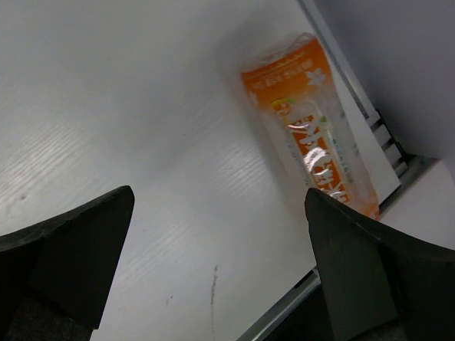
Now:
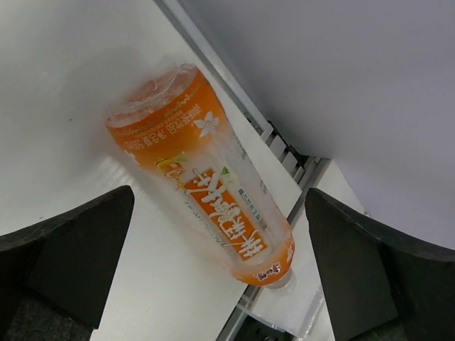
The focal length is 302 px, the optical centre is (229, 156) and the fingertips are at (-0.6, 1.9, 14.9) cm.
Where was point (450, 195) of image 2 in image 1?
out of view
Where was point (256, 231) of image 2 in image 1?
[342, 182]
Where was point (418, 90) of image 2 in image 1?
out of view
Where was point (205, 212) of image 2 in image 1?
[301, 153]
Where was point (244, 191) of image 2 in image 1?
[336, 142]
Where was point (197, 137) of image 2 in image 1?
[305, 85]
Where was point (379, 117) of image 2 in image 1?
out of view
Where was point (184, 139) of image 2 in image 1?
[295, 85]
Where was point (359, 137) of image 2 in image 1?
out of view
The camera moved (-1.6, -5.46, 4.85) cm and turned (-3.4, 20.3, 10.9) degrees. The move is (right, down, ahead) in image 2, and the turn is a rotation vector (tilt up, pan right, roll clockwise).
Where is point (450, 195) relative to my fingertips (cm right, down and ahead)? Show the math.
Same point in image 1: out of view, so can't triangulate
Depth by eye ≈ 28.8 cm
Right of the camera ≈ 21.4 cm
Down from the camera ≈ 3.7 cm
Offset = (right, down, depth) - fingertips = (21.4, 3.7, 28.8) - (-0.6, 1.9, 14.9) = (22.0, 1.8, 13.9) cm
Is that point where the fingertips would close? no
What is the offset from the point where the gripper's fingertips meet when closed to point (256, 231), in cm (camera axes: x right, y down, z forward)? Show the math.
Same point in image 1: (342, 182)
Lens distortion: small
Corrected for the turn = (342, 182) rotated by (3.4, -20.3, -10.9) degrees = (232, 152)
Disparity in y = 152 - 231 = -79 px
Pixels from centre = 152 - 156 = -4 px
Depth = (focal length * move down - pixels from centre * move ahead) / disparity = (302 * (-5.46) - (-4) * 4.85) / (-79) = (-1648.92 - (-19.4)) / (-79) = -1629.52 / (-79) = 20.6 cm
Right of the camera = (x - centre x) * depth / focal length = (256 - 229) * 20.6 / 302 = 1.8 cm
Down from the camera = (y - centre y) * depth / focal length = (231 - 156) * 20.6 / 302 = 5.1 cm
Offset = (right, down, depth) - fingertips = (1.8, 5.1, 20.6) - (-0.6, 1.9, 14.9) = (2.4, 3.2, 5.7) cm
Is that point where the fingertips would close? no
